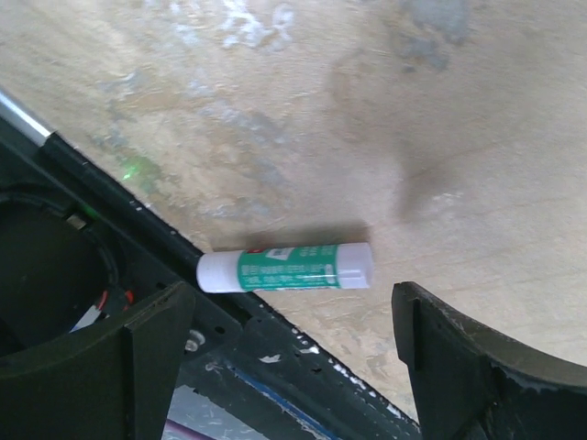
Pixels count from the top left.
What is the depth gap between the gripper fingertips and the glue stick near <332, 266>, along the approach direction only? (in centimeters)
about 1.7 cm

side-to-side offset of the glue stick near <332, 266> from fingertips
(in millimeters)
right by 14 mm

